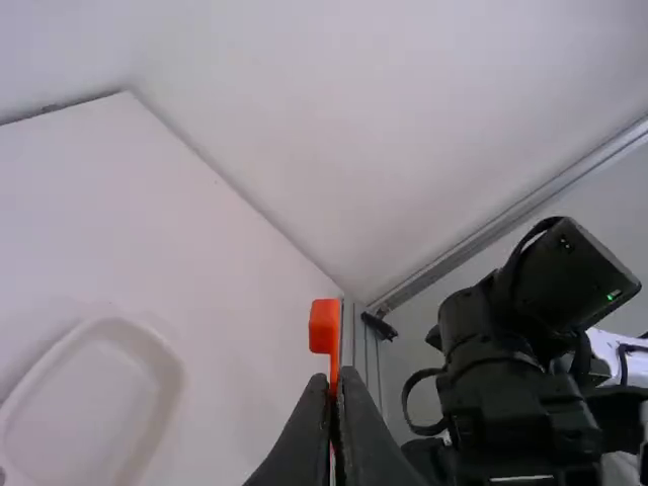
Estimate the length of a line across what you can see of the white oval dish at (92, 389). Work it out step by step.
True size ~ 14.9 cm
Edge pixels: (26, 374), (157, 443)
Size in the image = sqrt((157 - 26)**2 + (443 - 374)**2) = 148 px
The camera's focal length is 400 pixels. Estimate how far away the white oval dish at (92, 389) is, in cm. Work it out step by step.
Distance = focal length * true size / size in the image = 400 * 14.9 / 148 = 40.3 cm
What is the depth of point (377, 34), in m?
0.78
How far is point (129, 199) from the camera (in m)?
0.65
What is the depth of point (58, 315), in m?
0.44
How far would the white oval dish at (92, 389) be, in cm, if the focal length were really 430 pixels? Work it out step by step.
Distance = focal length * true size / size in the image = 430 * 14.9 / 148 = 43.3 cm
